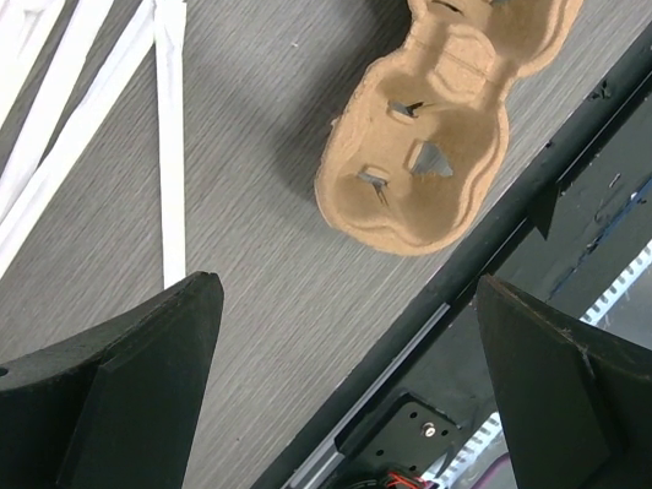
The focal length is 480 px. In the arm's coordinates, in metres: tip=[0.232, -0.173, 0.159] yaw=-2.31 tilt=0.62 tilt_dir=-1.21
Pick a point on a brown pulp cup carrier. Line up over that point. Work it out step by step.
Brown pulp cup carrier: at (416, 148)
Where the gripper would land: (273, 177)
Gap right in the image ≈ 0.088 m
Gap up in the image ≈ 0.012 m
Image right, in the arm's axes = (cos(yaw), sin(yaw)) = (cos(-2.31), sin(-2.31)) = (-0.674, -0.739)
Image up, in the arm's axes = (-sin(yaw), cos(yaw)) = (0.739, -0.674)
Move = gap right × image right + gap up × image up = 0.088 × (-0.674, -0.739) + 0.012 × (0.739, -0.674) = (-0.050, -0.073) m
Target = tip + move = (0.232, -0.173) + (-0.050, -0.073) = (0.182, -0.246) m
Length of the move = √((-0.050)² + (-0.073)²) = 0.088 m
Lined up already (within 0.02 m)? 0.088 ≥ 0.02, so no
